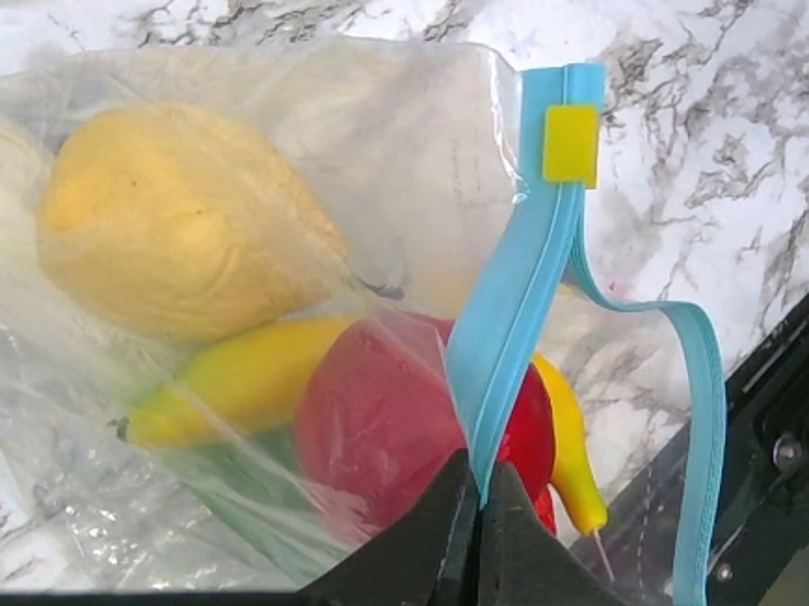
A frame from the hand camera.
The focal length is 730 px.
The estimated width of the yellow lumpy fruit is 94mm.
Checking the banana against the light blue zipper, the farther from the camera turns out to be the banana.
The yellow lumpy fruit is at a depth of 208mm.
